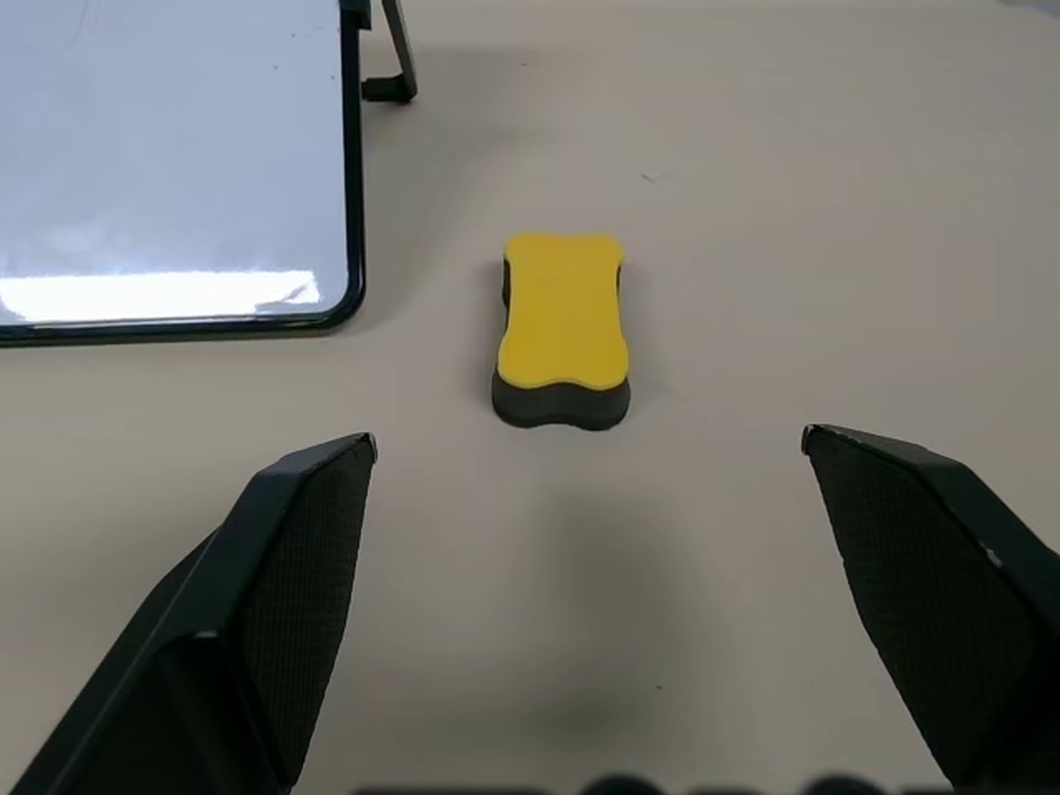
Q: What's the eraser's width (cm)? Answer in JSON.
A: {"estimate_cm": 3.3}
